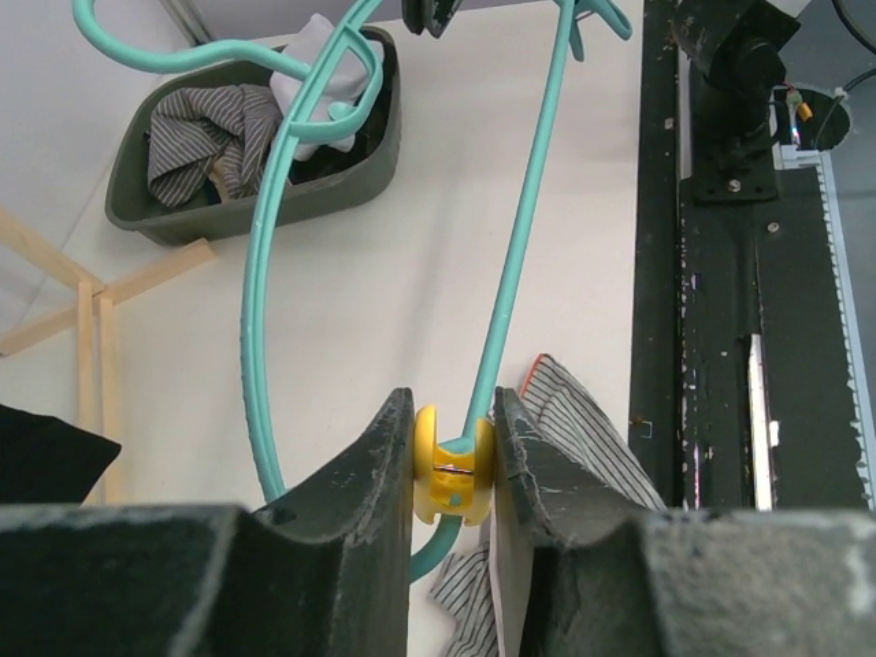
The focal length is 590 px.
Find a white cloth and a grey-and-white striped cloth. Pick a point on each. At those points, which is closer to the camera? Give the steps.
White cloth: at (349, 78), depth ≈ 62.0 cm
Grey-and-white striped cloth: at (211, 123), depth ≈ 68.4 cm
Compare the depths: 62.0 < 68.4
Answer: white cloth
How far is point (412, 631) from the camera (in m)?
0.427
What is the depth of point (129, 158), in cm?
71.5
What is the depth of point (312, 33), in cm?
63.0
